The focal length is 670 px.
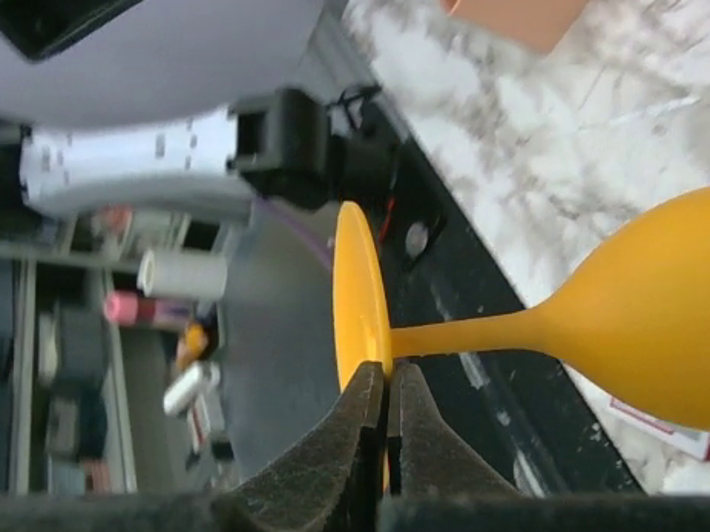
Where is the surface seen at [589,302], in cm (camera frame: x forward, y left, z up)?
(17.3, -6.3, -1.0)

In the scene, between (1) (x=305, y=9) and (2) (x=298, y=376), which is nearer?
(2) (x=298, y=376)

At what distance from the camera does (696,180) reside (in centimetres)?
35.5

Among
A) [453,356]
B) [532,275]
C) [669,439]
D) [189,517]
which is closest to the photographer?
[189,517]

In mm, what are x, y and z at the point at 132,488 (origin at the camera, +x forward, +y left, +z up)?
(2203, 716, -723)

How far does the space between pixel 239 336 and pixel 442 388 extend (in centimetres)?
45.6

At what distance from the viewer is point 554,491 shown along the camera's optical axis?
413 millimetres

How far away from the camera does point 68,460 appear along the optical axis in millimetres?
2288

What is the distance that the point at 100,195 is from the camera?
0.589 m

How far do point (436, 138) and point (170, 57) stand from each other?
384mm

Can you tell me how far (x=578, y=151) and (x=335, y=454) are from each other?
1.276 feet

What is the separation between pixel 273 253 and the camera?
858 mm

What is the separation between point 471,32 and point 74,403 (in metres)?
2.310

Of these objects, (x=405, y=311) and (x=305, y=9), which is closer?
(x=405, y=311)

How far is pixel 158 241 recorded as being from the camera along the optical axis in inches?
109.59

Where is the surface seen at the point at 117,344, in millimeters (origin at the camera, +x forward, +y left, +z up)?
(2637, 905, -303)

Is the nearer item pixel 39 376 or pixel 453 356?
pixel 453 356

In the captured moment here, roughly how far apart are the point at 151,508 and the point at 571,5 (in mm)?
475

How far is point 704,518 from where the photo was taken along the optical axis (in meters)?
0.031

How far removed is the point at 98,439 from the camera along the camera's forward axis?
95.16 inches

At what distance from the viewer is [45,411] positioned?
238.7 centimetres

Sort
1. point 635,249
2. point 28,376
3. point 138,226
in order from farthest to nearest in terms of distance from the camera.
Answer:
point 138,226 → point 28,376 → point 635,249

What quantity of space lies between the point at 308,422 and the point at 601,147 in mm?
441
